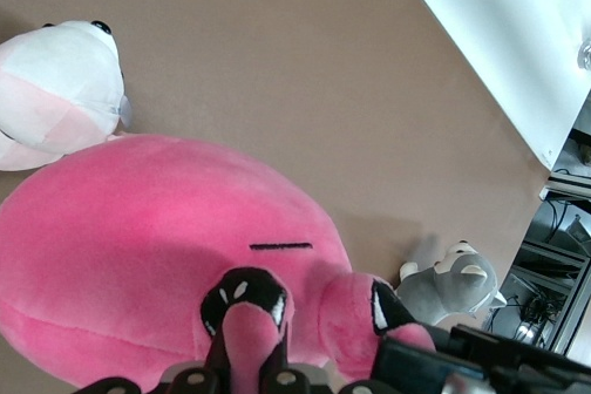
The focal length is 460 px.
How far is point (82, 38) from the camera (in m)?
0.336
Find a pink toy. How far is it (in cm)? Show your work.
Location: (114, 266)
Endpoints: (5, 202), (371, 362)
Span in the image = sqrt((371 - 5)^2 + (362 - 202)^2) = 399 px
Actual span ≈ 16.9 cm
Distance = focal length * actual span / span in the image = 460 * 16.9 / 399 = 19.5 cm
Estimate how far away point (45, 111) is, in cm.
32.4
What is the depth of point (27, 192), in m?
0.191
